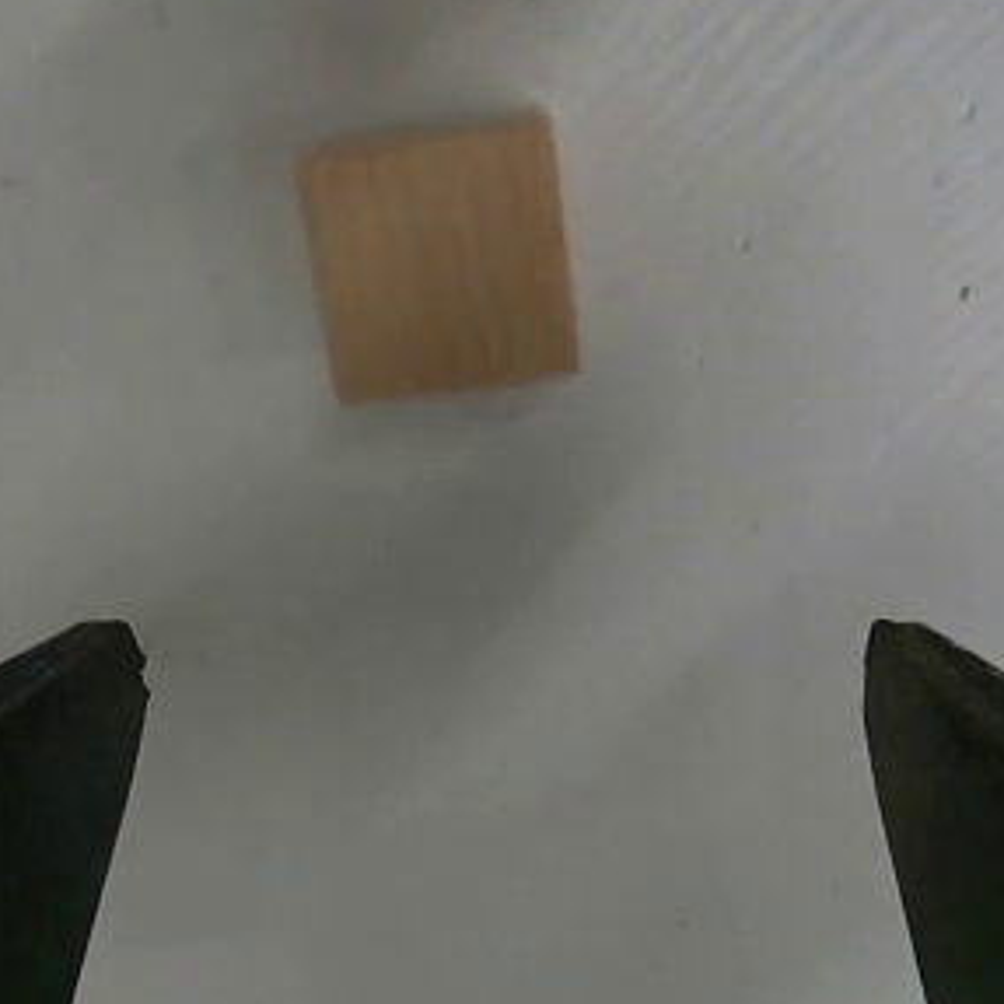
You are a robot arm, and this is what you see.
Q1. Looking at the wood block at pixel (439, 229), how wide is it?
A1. Somewhere near 2.9 cm.

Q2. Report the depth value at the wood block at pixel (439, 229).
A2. I'd estimate 15.6 cm.

